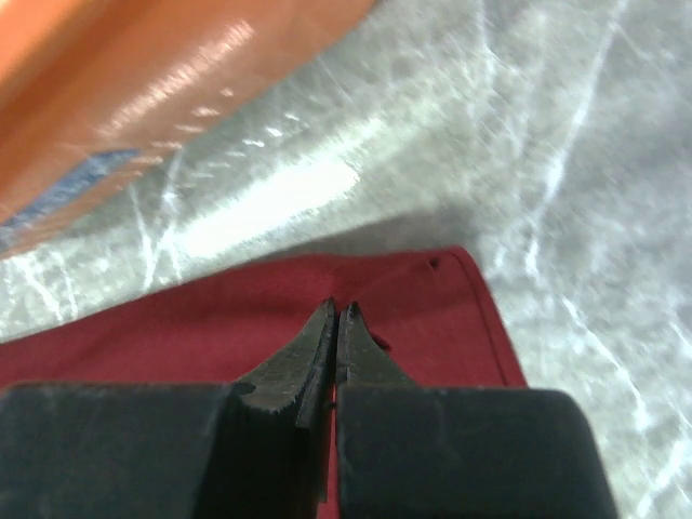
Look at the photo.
- For this image, determine the depth of the cloth at pixel (x=217, y=325). In cm, please.
- Maybe 27.3 cm.
- Camera-to-spot at pixel (x=30, y=253) range, in cm?
- The camera is 30.9 cm from the spot at pixel (x=30, y=253).
- Next, the distance between the cloth at pixel (x=217, y=325) and the spot at pixel (x=30, y=253). In cm, please.
- Looks like 16.1 cm.
- need distance the spot at pixel (x=252, y=212) to the spot at pixel (x=170, y=83)
In cm, please.
- Around 11.5 cm, point to point.
- Would you say the spot at pixel (x=170, y=83) is behind the spot at pixel (x=334, y=110), depth-wise, from the camera's view? Reply YES or NO.
- NO.
- In this image, is the spot at pixel (x=494, y=215) over 54 cm away from the camera? Reply YES or NO.
- NO.
- Which is farther away in this picture, the spot at pixel (x=355, y=267) or the spot at pixel (x=106, y=237)?
- The spot at pixel (x=106, y=237) is further.
